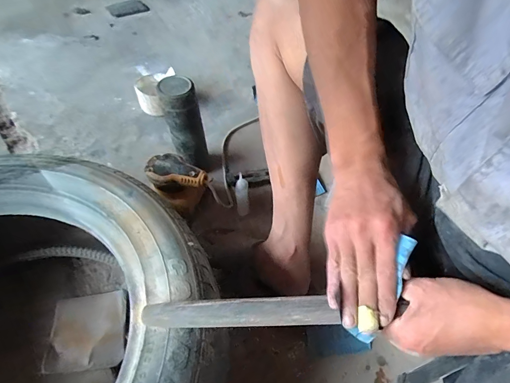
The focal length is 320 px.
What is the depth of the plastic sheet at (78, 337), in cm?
57.0
